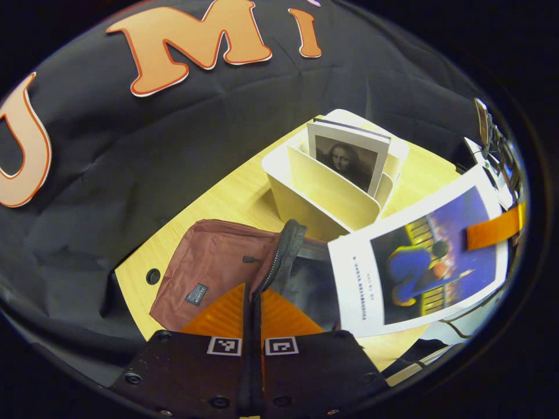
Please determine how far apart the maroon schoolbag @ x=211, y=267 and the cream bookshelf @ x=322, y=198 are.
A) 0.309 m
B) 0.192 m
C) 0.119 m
A) 0.309 m
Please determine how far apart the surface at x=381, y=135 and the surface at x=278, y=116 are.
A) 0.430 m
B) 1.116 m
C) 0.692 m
A) 0.430 m
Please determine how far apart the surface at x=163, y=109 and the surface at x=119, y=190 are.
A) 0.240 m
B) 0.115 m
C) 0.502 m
A) 0.240 m
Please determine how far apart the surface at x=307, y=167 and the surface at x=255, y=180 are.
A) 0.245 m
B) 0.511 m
A) 0.245 m
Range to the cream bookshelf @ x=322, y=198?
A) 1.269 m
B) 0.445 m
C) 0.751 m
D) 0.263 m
B) 0.445 m
